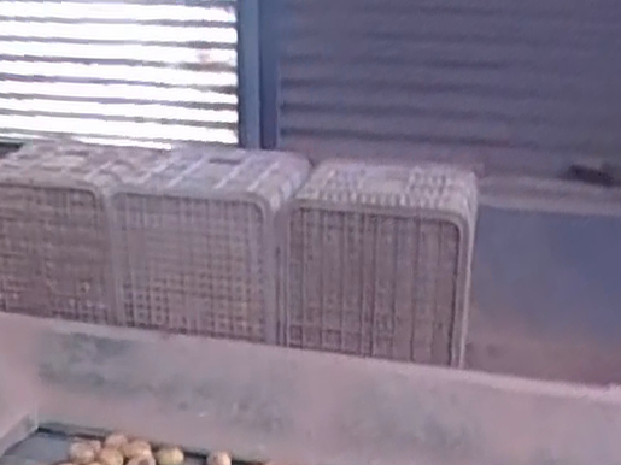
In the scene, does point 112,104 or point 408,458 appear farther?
point 112,104

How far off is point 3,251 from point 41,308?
0.472 feet

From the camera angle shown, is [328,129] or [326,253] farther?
[328,129]

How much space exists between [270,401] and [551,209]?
2.942 feet

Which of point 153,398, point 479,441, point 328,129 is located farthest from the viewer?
point 328,129

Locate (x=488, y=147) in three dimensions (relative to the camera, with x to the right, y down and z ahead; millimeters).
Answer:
(427, -204, 2033)

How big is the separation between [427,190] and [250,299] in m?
0.391

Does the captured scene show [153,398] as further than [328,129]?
No

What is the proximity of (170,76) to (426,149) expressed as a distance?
2.448 feet

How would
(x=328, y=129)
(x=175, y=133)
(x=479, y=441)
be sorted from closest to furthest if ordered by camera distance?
(x=479, y=441)
(x=328, y=129)
(x=175, y=133)

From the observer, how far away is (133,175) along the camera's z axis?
5.142 feet

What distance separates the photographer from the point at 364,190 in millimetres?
1406

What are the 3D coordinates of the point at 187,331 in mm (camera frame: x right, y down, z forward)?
(-236, 191, 1612)

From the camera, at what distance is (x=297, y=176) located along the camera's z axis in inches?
61.51

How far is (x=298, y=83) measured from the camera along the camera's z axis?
1.993 m

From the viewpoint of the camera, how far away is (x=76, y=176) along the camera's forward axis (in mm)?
1652

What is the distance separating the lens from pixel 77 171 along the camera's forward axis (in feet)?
5.460

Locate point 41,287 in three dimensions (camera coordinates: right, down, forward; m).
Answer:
(-0.543, 0.111, 1.691)

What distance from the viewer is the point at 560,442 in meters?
1.346

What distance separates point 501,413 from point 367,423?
0.789ft

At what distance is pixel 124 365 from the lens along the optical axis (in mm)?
1530

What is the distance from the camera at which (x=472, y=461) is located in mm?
1323

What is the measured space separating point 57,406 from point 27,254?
0.334 meters
